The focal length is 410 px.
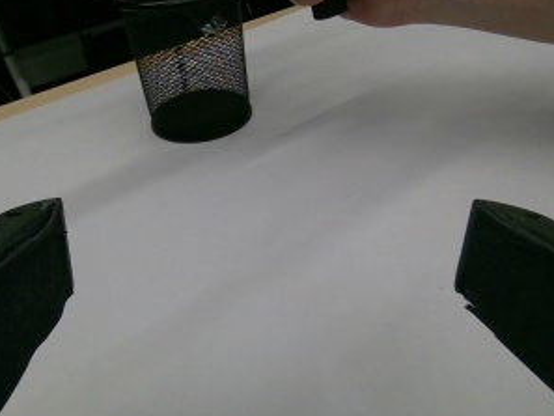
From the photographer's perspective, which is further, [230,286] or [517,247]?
[230,286]

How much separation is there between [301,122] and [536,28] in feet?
0.51

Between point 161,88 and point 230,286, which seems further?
point 161,88

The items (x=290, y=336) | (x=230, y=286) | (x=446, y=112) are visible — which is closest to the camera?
(x=290, y=336)

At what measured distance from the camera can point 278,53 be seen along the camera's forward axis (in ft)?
1.44

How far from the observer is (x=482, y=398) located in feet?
0.50

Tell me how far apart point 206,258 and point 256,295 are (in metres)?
0.04

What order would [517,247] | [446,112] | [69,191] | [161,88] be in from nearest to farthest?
[517,247] → [69,191] → [161,88] → [446,112]

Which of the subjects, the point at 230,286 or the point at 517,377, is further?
the point at 230,286

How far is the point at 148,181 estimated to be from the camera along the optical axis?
264 millimetres

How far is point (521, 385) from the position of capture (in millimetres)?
157

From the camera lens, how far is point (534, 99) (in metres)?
0.33

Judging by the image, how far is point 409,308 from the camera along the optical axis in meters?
0.18

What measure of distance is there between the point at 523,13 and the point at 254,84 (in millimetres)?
206

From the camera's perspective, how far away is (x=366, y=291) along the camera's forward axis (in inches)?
7.51

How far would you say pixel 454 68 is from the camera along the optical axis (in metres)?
0.39

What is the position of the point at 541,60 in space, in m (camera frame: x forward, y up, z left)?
(0.392, 0.134, -0.238)

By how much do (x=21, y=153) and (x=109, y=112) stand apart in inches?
3.29

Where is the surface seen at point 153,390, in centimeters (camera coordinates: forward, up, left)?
(15.4, -7.2, 4.9)

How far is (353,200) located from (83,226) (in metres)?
0.16

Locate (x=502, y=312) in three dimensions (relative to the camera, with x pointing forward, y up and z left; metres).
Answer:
(0.087, -0.021, -0.046)

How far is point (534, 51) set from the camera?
0.41m

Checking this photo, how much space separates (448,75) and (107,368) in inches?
14.16
